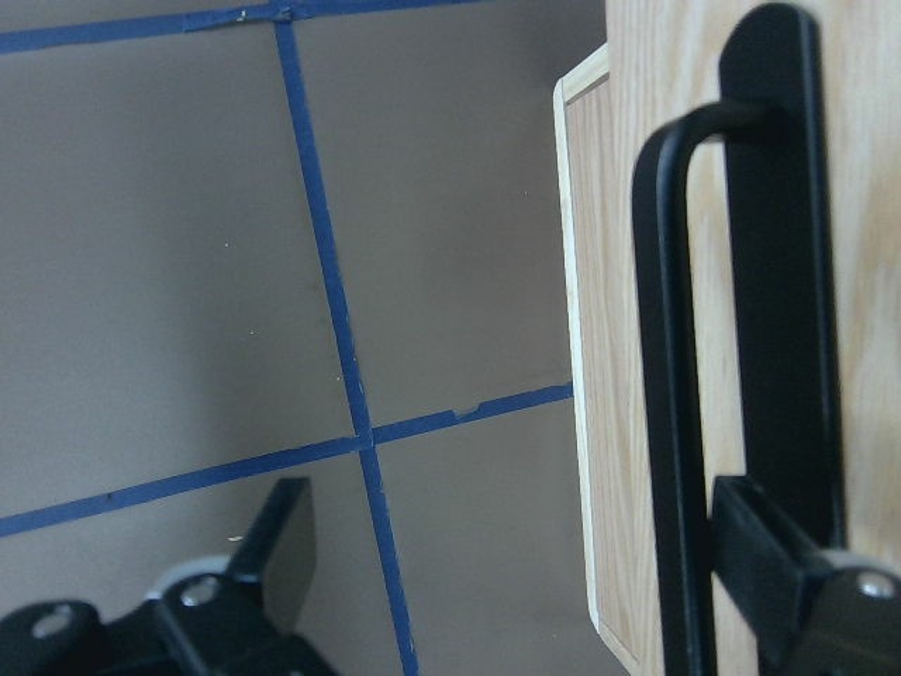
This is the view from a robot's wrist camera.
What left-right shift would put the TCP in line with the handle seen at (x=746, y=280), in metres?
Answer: 0.06 m to the right
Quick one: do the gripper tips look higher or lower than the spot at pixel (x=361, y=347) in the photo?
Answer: lower
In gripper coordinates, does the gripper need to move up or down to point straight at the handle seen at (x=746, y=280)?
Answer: up
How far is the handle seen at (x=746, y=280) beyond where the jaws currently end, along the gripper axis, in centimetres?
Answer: 3 cm
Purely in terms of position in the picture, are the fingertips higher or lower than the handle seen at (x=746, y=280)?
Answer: lower
